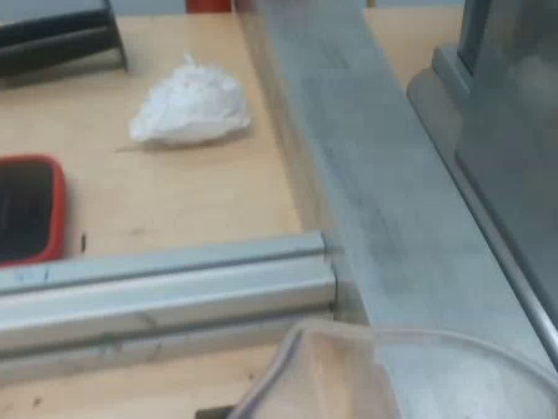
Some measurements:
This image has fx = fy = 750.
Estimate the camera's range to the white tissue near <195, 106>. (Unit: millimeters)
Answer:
Approximately 351 millimeters.
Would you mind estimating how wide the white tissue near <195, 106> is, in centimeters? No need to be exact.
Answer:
Something like 5 centimeters.
